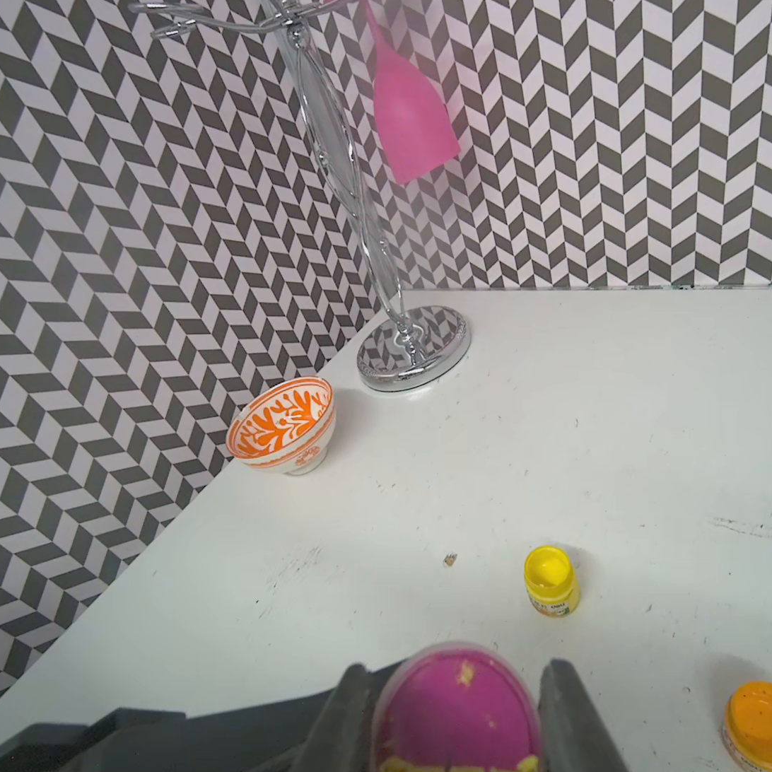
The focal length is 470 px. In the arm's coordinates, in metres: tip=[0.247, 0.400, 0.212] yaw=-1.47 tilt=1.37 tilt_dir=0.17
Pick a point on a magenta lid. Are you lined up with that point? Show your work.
Magenta lid: at (454, 738)
Going straight down, the gripper lands at: (453, 708)
Error right in the picture: about -0.001 m
Error up in the picture: about -0.005 m
Picture right, in the arm's axes = (cos(yaw), sin(yaw)) = (cos(-1.47), sin(-1.47)) = (0.101, -0.995)
Picture up, in the arm's axes = (-sin(yaw), cos(yaw)) = (0.995, 0.101)
Move = error right * picture right + error up * picture up = -0.001 * (0.101, -0.995) + (-0.005) * (0.995, 0.101) = (-0.005, 0.000) m
New position = tip + move = (0.247, 0.400) + (-0.005, 0.000) = (0.242, 0.400) m
Length of the move = sqrt((-0.005)^2 + 0.000^2) = 0.005 m
Lined up (within 0.02 m)? 0.005 < 0.02, so yes
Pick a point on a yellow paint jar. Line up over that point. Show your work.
Yellow paint jar: at (551, 580)
Going straight down, the gripper lands at: (453, 708)
Error right in the picture: about 0.013 m
Error up in the picture: about 0.133 m
Picture right, in the arm's axes = (cos(yaw), sin(yaw)) = (cos(-1.47), sin(-1.47)) = (0.101, -0.995)
Picture up, in the arm's axes = (-sin(yaw), cos(yaw)) = (0.995, 0.101)
Move = error right * picture right + error up * picture up = 0.013 * (0.101, -0.995) + 0.133 * (0.995, 0.101) = (0.134, 0.000) m
New position = tip + move = (0.247, 0.400) + (0.134, 0.000) = (0.381, 0.400) m
Length of the move = sqrt(0.134^2 + 0.000^2) = 0.134 m
Lined up before moving (within 0.02 m)? 0.134 >= 0.02, so no
